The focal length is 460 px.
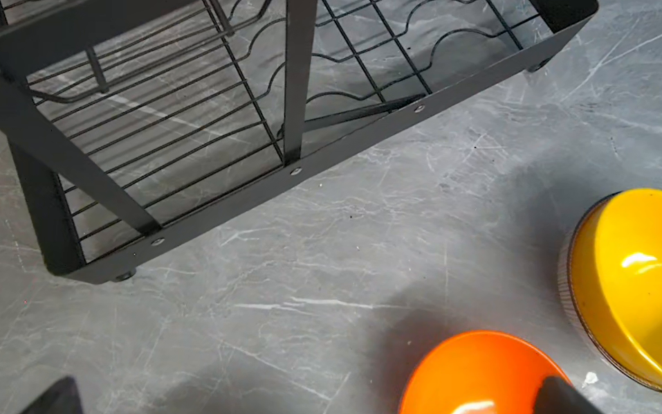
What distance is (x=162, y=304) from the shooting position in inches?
13.15

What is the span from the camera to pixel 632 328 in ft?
1.09

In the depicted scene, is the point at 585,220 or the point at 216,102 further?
the point at 216,102

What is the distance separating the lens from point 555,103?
395mm

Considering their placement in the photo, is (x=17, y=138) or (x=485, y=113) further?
(x=485, y=113)

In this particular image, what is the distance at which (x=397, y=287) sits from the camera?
0.35 meters

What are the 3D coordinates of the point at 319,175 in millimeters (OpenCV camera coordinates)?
(-10, -25, 363)

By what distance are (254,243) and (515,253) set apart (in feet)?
0.64

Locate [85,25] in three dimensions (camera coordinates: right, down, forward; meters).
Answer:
(-0.066, -0.046, 0.116)

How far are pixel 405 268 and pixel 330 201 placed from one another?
0.07 metres

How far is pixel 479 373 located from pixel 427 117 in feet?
0.55

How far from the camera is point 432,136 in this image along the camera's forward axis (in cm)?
37.9

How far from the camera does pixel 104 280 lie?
30.8cm

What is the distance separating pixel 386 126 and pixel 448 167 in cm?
8.1

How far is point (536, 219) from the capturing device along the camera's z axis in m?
0.37

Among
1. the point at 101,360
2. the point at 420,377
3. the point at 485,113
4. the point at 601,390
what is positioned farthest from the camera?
the point at 485,113

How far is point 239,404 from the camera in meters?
0.33

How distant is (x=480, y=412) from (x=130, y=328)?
0.779 ft

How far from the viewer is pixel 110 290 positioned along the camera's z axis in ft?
1.09

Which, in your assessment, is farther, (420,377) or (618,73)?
(618,73)

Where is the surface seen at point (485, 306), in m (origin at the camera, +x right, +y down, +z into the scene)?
(0.111, 0.064, 0.353)

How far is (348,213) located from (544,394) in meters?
0.26

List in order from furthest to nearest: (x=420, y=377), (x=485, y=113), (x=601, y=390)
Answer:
(x=485, y=113) → (x=601, y=390) → (x=420, y=377)
